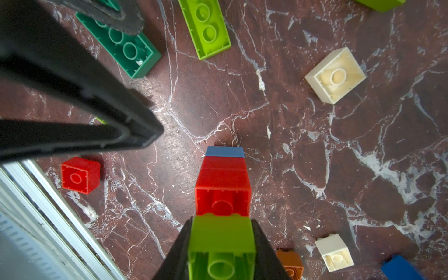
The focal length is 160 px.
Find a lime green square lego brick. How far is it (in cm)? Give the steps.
Pixel: (203, 14)
Edges: (189, 30), (223, 19)
Span in pixels = √((223 - 189)² + (30 - 19)²) = 36 px
True span ≈ 3.2 cm
Depth = focal length × true span / span in pixels = 160 × 3.2 / 36 = 14.2 cm
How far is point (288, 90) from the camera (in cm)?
16.5
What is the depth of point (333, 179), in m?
0.19
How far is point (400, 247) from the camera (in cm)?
21.9
